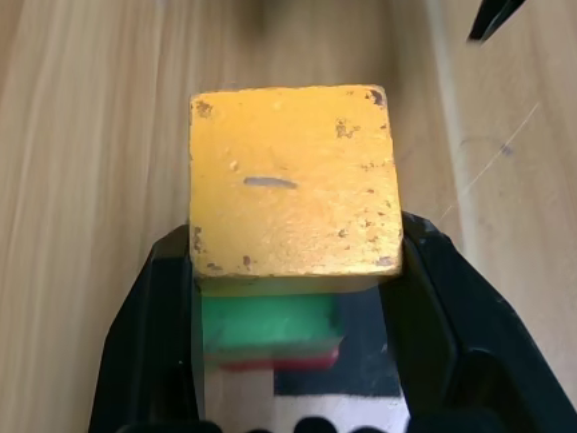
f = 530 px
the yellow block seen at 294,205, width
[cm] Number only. 4.3
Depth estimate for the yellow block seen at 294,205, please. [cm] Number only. 11.1
